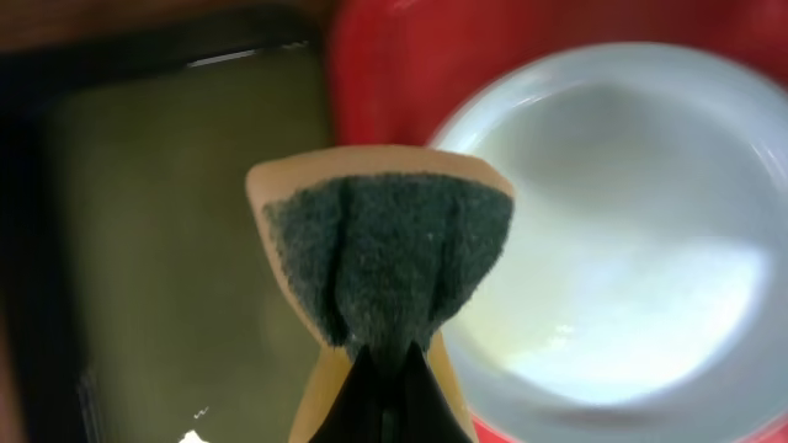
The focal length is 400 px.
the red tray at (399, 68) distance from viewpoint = 20.0 cm.
